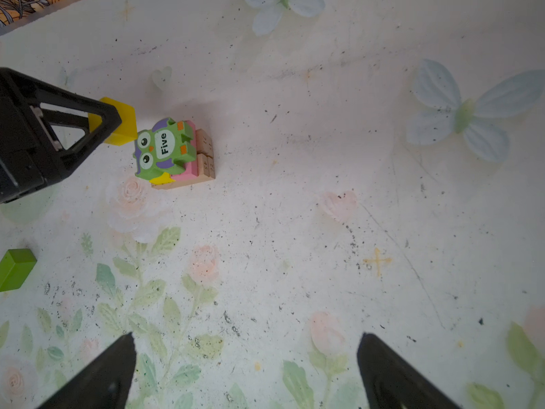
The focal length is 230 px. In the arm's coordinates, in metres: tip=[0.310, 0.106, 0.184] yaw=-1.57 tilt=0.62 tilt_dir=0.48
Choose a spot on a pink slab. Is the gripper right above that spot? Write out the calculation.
Pink slab: pixel (186, 171)
Going straight down, the gripper lands at: (293, 275)
Offset right in the picture ≈ -0.111 m
Offset up in the picture ≈ 0.109 m
Picture right, in the arm's axes = (cos(yaw), sin(yaw)) = (cos(-1.57), sin(-1.57)) = (0.001, -1.000)
Picture up, in the arm's axes = (-sin(yaw), cos(yaw)) = (1.000, 0.001)
Move = offset right × picture right + offset up × picture up = -0.111 × (0.001, -1.000) + 0.109 × (1.000, 0.001) = (0.109, 0.111) m
Target = tip + move = (0.310, 0.106) + (0.109, 0.111) = (0.419, 0.217) m
Distance to move = √(0.109² + 0.111²) = 0.156 m
Lined up (within 0.02 m)? 0.156 ≥ 0.02, so no
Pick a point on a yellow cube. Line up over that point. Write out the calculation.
Yellow cube: pixel (126, 118)
Going straight down, the gripper lands at: (293, 275)
Offset right in the picture ≈ -0.142 m
Offset up in the picture ≈ 0.146 m
Picture right, in the arm's axes = (cos(yaw), sin(yaw)) = (cos(-1.57), sin(-1.57)) = (0.001, -1.000)
Picture up, in the arm's axes = (-sin(yaw), cos(yaw)) = (1.000, 0.001)
Move = offset right × picture right + offset up × picture up = -0.142 × (0.001, -1.000) + 0.146 × (1.000, 0.001) = (0.146, 0.142) m
Target = tip + move = (0.310, 0.106) + (0.146, 0.142) = (0.456, 0.248) m
Distance to move = √(0.146² + 0.142²) = 0.204 m
Already lined up (within 0.02 m)? 0.204 ≥ 0.02, so no
